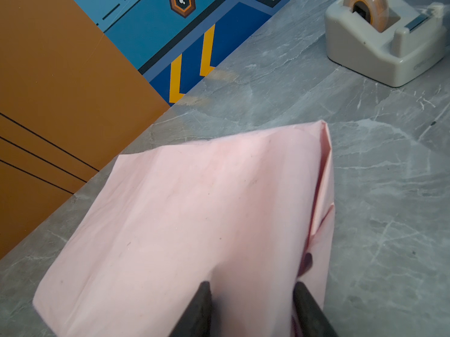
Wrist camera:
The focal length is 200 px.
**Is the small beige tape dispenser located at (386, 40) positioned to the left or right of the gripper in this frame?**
right

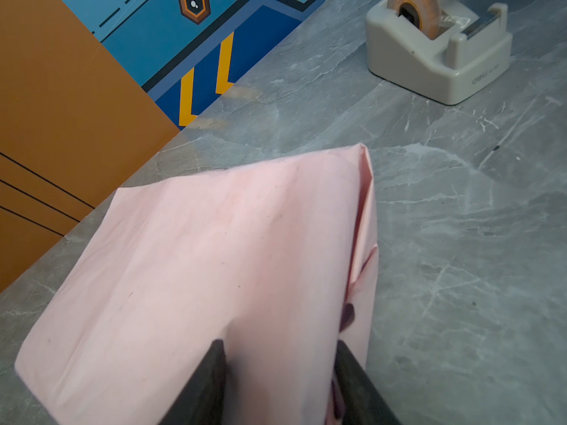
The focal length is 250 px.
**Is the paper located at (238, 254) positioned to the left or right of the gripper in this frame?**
left

